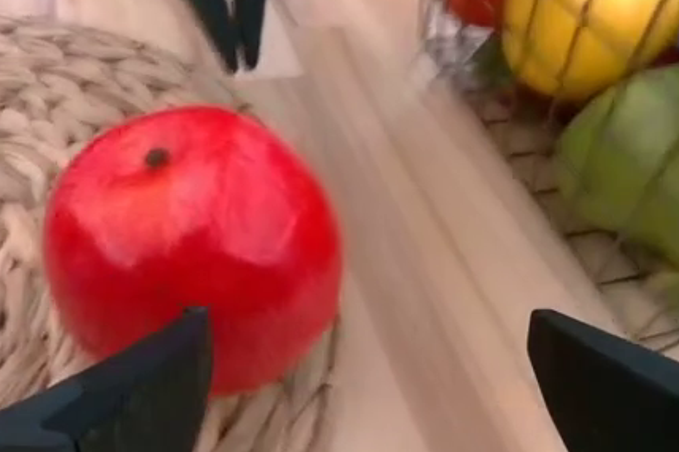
How much farther forward along the gripper's pointing direction is the green pear at <652, 148> than the fingertips? A rough figure will do.
Answer:
The green pear at <652, 148>: 94 millimeters.
For the green pear at <652, 148>, what's the left/right correction for the gripper? A rough figure will do.
Answer:
It's 109 millimeters to the right.
In the picture from the camera on the wrist, what's the up/down difference between the green pear at <652, 148> and the gripper's direction line? A rough figure will do.
Answer:
20 millimeters up in the tool frame.
